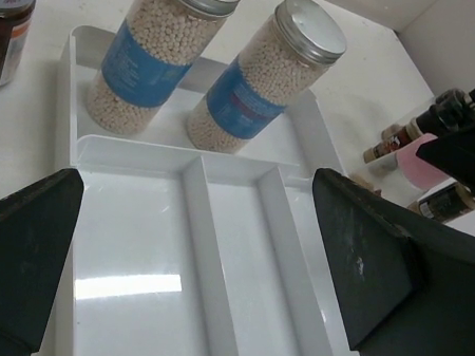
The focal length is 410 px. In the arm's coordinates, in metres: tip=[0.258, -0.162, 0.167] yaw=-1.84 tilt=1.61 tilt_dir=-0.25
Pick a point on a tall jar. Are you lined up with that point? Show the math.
Tall jar: pixel (299, 42)
Going straight down, the gripper lands at: (71, 306)
Error right in the picture ~ 0.080 m
Error up in the picture ~ 0.145 m
Picture right, in the arm's axes = (cos(yaw), sin(yaw)) = (cos(-1.84), sin(-1.84)) = (-0.266, -0.964)
Picture up, in the arm's axes = (-sin(yaw), cos(yaw)) = (0.964, -0.266)
Move = error right * picture right + error up * picture up = 0.080 * (-0.266, -0.964) + 0.145 * (0.964, -0.266) = (0.118, -0.116) m
Target = tip + move = (0.258, -0.162) + (0.118, -0.116) = (0.376, -0.278) m
Length of the move = sqrt(0.118**2 + (-0.116)**2) = 0.165 m
Lined up (within 0.02 m)? 0.165 >= 0.02, so no
